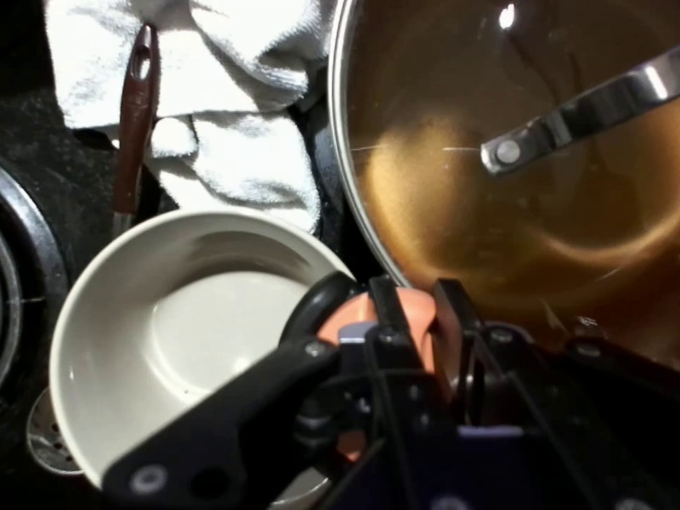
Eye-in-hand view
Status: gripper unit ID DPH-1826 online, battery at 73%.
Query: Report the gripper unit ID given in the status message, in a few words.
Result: The unit ID is DPH-1826.
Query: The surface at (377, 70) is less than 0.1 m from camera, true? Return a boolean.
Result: False
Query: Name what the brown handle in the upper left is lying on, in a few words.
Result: A white cloth
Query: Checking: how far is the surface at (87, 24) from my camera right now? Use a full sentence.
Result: The camera sees the surface at (87, 24) at a depth of 0.257 m.
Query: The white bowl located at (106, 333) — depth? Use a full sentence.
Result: From the lens, the white bowl located at (106, 333) is about 0.262 m away.
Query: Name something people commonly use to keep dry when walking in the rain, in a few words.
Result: An umbrella or raincoat
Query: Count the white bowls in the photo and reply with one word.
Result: One
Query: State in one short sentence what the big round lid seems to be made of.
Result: It seems to be made of clear glass with a metal rim.
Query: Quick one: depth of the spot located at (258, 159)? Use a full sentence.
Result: The z-distance from the camera to the spot located at (258, 159) is 0.276 m.
